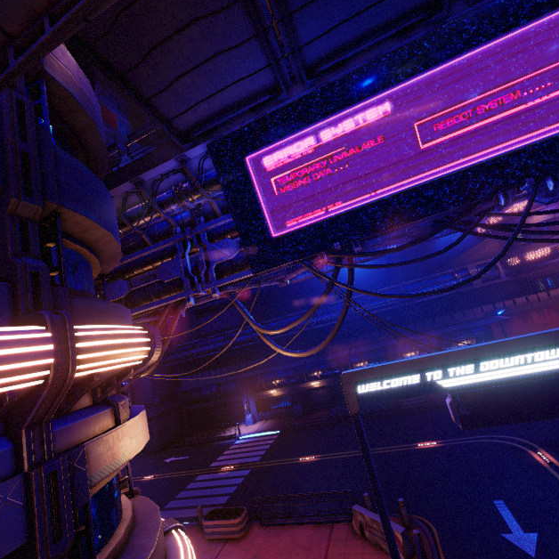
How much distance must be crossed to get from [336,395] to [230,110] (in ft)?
93.4

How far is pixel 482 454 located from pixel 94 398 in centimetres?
1917

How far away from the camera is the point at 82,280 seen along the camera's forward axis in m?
6.31

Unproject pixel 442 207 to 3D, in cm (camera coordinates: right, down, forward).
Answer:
(445, -196, 781)

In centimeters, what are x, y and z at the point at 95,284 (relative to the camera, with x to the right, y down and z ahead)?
(-597, 16, 919)

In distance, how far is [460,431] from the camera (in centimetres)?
1865

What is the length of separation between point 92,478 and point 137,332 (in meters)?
2.26

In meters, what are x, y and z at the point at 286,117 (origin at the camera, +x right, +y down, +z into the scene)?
(0.19, -4.71, 8.27)

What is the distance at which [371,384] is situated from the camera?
7051 millimetres

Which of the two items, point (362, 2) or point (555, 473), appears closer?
point (362, 2)

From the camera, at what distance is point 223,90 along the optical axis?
8.15 m

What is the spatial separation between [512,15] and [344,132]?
171 inches

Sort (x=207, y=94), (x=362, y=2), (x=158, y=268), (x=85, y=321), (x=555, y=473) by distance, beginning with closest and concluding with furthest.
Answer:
(x=85, y=321)
(x=362, y=2)
(x=207, y=94)
(x=158, y=268)
(x=555, y=473)

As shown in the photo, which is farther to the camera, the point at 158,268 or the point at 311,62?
the point at 158,268

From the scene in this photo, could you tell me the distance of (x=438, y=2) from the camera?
23.3 ft

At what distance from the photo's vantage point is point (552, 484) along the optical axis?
12.1 m

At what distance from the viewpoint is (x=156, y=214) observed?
11138 mm

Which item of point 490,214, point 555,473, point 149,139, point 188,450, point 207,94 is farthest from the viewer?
point 149,139

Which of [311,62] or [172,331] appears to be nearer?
[311,62]

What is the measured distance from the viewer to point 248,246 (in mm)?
9285

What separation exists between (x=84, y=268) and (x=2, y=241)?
2.47 m

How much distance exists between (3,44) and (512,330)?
33451 millimetres

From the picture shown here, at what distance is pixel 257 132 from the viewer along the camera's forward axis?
8.54 m
